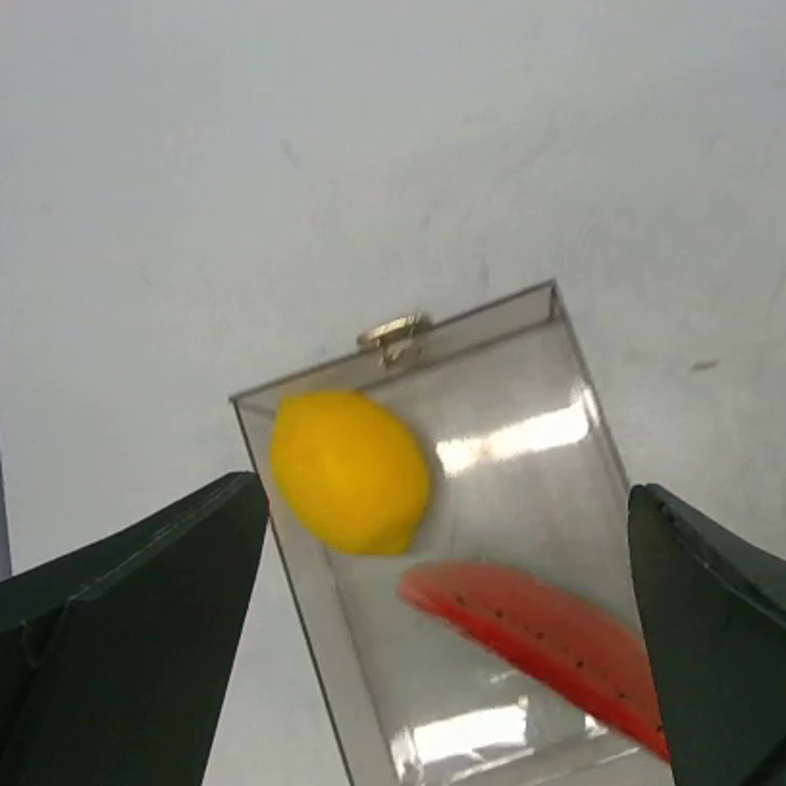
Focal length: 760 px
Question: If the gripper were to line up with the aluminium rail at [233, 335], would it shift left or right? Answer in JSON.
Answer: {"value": null}

Question: Give a pixel on the tray, and its distance along the optical axis in cm. Answer in JSON.
Answer: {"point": [494, 756], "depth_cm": 38}

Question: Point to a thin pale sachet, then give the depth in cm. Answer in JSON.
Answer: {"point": null, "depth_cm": null}

